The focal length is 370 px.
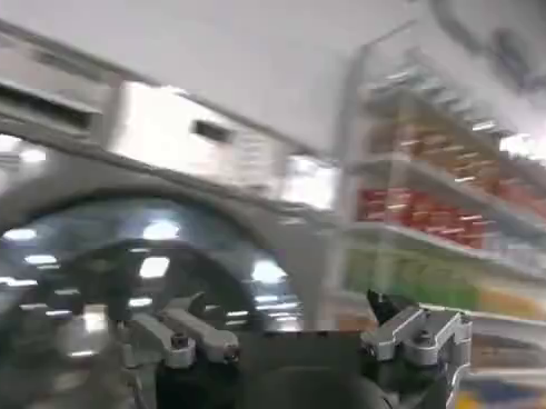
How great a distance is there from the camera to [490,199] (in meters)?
2.07

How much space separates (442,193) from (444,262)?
39.6 cm

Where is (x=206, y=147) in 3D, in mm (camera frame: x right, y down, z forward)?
(-101, -86, 560)

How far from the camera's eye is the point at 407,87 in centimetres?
170.7

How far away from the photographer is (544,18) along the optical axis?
3.54 m

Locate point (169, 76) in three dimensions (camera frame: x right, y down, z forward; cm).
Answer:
(-42.2, -52.3, 150.9)

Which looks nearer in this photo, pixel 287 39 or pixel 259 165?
pixel 259 165

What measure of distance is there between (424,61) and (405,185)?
1054 mm

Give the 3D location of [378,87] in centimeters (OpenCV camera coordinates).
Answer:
(53.9, -59.7, 188.8)

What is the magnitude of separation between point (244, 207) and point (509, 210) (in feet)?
7.12

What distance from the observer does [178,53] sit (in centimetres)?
153.5

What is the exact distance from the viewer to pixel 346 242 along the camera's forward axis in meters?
1.86

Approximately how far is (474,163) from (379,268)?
919 mm

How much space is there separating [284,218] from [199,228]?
15.9cm

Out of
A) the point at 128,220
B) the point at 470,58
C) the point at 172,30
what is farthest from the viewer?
the point at 470,58

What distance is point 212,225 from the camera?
576mm

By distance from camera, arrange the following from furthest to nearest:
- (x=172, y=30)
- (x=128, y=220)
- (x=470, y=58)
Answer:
(x=470, y=58), (x=172, y=30), (x=128, y=220)

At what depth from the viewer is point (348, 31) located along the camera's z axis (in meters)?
2.08

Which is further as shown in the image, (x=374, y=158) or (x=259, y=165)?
(x=374, y=158)

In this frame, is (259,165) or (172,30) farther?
(172,30)

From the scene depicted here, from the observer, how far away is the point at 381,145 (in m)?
1.79

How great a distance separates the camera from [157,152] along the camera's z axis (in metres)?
0.52

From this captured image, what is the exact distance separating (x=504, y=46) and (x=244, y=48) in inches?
99.78
